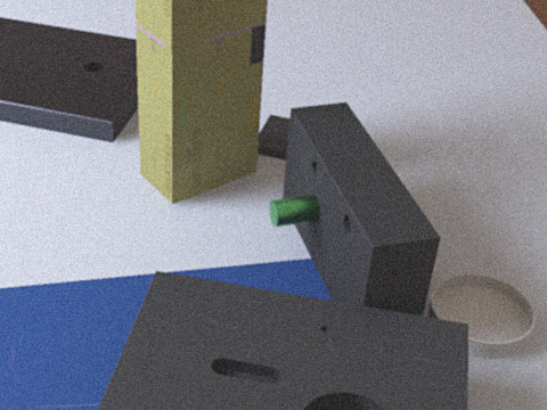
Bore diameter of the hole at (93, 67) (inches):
0.6 in
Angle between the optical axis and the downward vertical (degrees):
53°
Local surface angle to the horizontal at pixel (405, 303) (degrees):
90°
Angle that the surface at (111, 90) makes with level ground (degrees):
0°
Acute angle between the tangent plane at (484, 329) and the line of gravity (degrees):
90°
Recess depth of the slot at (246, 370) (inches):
0.3 in
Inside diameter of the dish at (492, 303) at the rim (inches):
2.2 in
